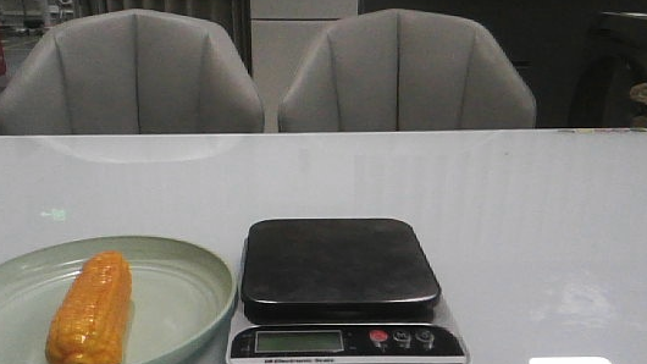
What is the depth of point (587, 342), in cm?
41.8
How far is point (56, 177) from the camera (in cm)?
77.8
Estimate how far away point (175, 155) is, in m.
0.85
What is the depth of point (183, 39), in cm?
120.3
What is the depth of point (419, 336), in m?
0.38
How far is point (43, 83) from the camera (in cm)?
113.3
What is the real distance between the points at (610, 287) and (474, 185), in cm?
26.1
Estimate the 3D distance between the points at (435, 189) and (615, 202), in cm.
19.8
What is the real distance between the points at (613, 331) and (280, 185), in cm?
42.1
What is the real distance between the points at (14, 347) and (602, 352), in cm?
39.7
